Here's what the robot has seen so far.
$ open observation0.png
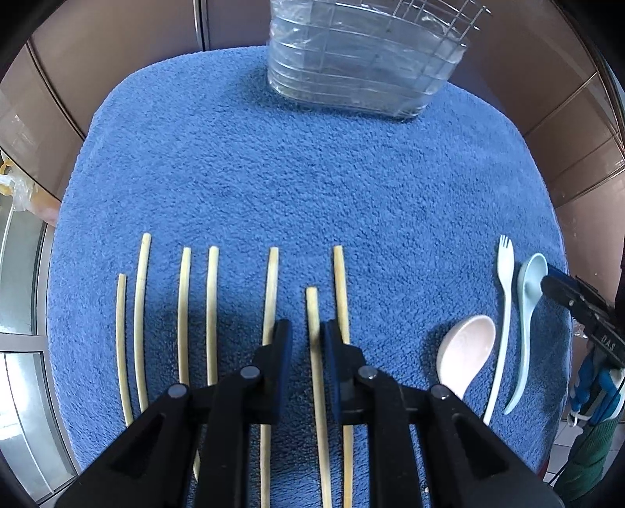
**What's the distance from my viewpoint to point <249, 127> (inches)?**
About 5.9 in.

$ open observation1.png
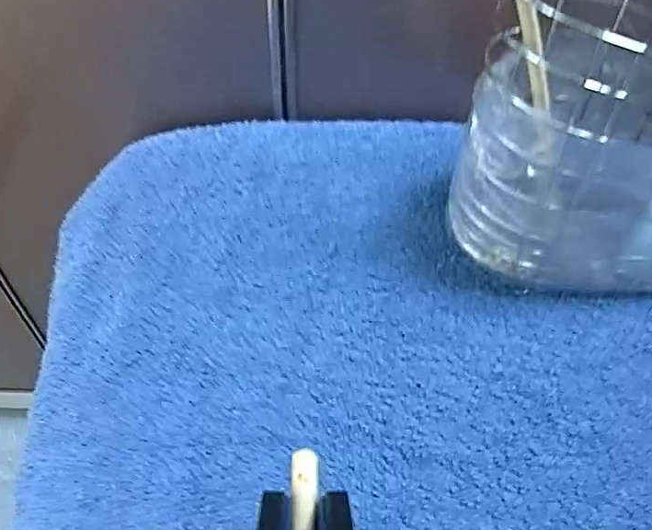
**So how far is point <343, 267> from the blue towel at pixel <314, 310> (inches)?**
That's roughly 1.1 in.

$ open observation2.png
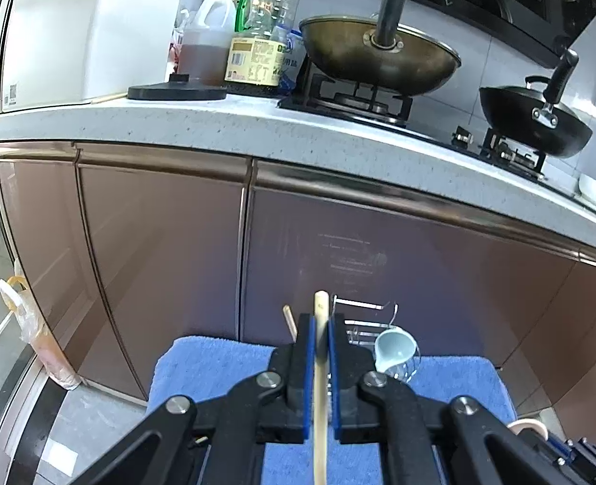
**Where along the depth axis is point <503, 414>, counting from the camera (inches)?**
The camera is 13.8 in from point <503, 414>.

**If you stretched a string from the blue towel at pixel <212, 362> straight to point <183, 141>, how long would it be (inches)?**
Somewhere around 12.2 in.

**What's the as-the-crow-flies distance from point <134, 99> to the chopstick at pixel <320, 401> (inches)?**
About 15.2 in, straight-line.

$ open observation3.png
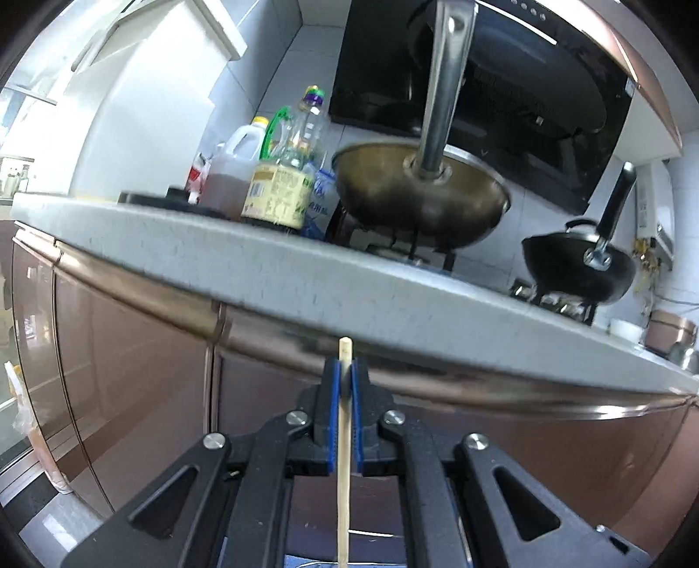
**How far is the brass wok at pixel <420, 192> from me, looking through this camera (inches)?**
13.1 in or so.

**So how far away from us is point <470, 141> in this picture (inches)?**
Approximately 23.5 in.

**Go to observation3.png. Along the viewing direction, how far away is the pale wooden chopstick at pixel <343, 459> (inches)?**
The camera is 4.3 in from the pale wooden chopstick at pixel <343, 459>.

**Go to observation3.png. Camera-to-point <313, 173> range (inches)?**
Maybe 17.2 in.

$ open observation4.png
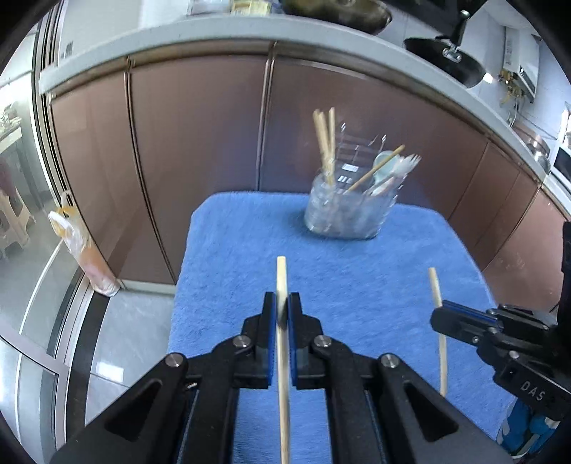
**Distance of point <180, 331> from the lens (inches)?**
Approximately 8.6 in.

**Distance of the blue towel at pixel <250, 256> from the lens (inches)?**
Somewhere near 12.3 in.

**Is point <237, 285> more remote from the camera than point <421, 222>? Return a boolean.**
false

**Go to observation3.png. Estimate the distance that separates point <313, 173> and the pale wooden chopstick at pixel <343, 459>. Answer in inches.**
17.4 in or so.

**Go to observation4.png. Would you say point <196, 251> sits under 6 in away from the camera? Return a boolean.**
false

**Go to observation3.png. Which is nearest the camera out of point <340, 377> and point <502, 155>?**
Point <340, 377>.

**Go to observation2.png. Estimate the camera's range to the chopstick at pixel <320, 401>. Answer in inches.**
Somewhere near 4.3 in.

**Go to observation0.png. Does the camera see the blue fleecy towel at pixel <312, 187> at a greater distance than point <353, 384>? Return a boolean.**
true

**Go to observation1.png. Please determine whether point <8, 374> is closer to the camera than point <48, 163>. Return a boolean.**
false

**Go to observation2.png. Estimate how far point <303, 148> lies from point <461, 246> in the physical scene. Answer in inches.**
Best guess: 9.6 in.

